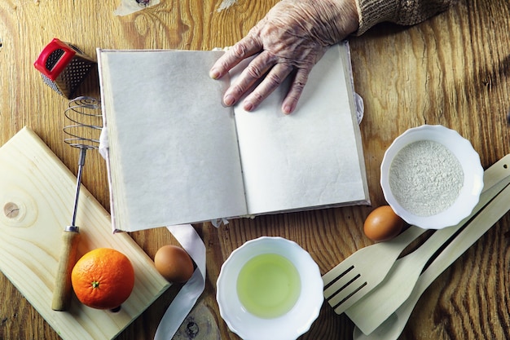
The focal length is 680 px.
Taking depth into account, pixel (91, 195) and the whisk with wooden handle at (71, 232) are 5.8 cm apart.
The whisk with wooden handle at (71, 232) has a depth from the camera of 87.3 cm.
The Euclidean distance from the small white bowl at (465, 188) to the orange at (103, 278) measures 47.3 cm.
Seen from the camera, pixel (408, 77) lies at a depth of 92.2 cm.
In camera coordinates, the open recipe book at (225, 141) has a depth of 84.8 cm.
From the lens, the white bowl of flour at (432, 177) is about 88.3 cm away.
